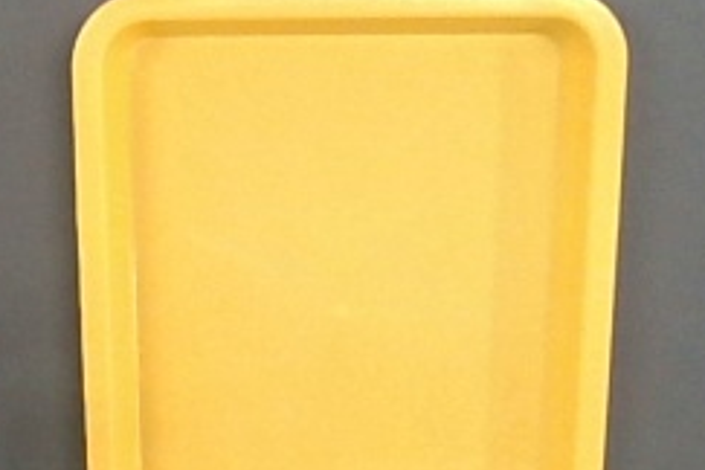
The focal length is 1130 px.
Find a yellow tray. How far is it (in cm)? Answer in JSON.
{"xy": [352, 306], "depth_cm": 58.8}
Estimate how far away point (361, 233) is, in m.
0.58
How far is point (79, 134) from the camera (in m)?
0.54
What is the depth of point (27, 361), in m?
0.60
